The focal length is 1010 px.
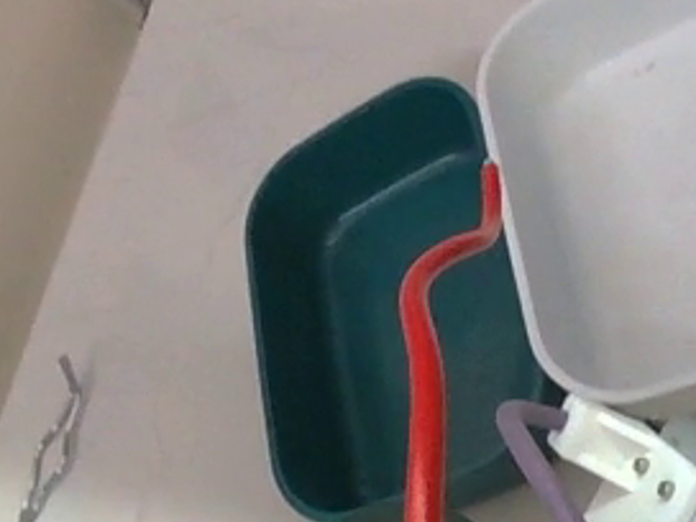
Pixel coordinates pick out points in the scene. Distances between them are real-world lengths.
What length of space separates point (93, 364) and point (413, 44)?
0.331 meters

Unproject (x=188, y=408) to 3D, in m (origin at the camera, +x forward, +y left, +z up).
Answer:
(0.683, 0.108, -0.100)

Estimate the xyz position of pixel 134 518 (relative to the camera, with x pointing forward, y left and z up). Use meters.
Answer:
(0.671, 0.144, -0.173)

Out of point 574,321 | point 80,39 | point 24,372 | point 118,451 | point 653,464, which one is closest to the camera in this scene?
point 653,464

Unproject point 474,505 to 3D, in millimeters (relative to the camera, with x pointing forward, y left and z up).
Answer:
(522, -67, -130)

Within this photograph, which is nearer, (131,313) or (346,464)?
(346,464)

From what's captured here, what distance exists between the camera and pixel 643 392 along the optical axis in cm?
42.3

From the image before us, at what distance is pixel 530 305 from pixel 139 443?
1.118ft

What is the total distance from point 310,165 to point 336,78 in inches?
4.95

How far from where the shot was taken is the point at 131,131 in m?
0.855

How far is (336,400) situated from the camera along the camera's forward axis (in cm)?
59.6

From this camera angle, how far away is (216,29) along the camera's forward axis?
844 millimetres

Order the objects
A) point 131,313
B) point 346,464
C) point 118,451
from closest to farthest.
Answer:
1. point 346,464
2. point 118,451
3. point 131,313

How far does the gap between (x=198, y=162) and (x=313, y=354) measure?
243 millimetres

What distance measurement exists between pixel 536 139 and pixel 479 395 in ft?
0.488

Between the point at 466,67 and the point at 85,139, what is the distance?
1.413ft

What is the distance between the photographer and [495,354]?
0.551 metres

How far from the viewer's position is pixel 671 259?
1.675 ft

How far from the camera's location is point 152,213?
795mm

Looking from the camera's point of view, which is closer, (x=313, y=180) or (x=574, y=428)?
(x=574, y=428)

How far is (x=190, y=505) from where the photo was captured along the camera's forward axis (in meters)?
0.644

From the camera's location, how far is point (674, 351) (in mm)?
489
